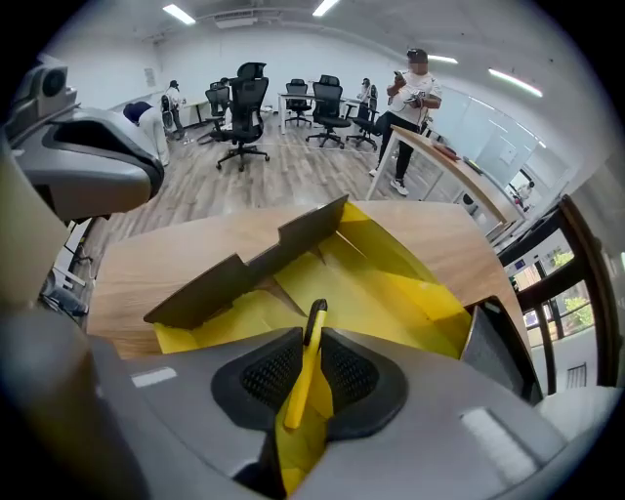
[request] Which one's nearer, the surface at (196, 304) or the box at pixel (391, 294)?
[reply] The surface at (196, 304) is nearer the lens.
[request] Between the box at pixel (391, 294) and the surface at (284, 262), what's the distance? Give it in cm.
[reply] 12.4 cm or so.
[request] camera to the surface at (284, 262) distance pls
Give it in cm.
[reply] I'd say 15.6 cm.
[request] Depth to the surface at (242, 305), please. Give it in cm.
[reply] 13.7 cm or so.
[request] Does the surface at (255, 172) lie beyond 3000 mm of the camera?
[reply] no
